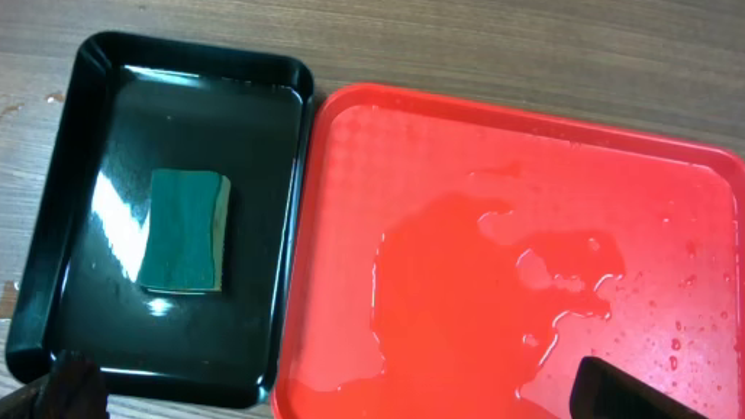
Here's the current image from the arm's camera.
Prompt: How wide is the green sponge near (x=181, y=264), so I know how far to open the claw, in centimeters? Use a full sentence.
Response: For the green sponge near (x=181, y=264), the width is 5.4 centimetres.

Prompt: From this photo, how wide is the black tray near (x=179, y=106), in centimeters? Use a full sentence.
Response: The breadth of the black tray near (x=179, y=106) is about 18.6 centimetres.

Prompt: how long is the green sponge near (x=181, y=264)
Use centimeters. Use a full sentence.
Response: Measured end to end, the green sponge near (x=181, y=264) is approximately 9.2 centimetres.

Prompt: I need the length of the black tray near (x=179, y=106). Use centimeters. Use a full sentence.
Response: Taking its longest dimension, the black tray near (x=179, y=106) measures about 27.7 centimetres.

Prompt: Tell me how far it is between the black tray near (x=179, y=106) and the green sponge near (x=181, y=264). Use centimeters. Use a full sentence.
Response: A straight line from the black tray near (x=179, y=106) to the green sponge near (x=181, y=264) would be 13.9 centimetres long.

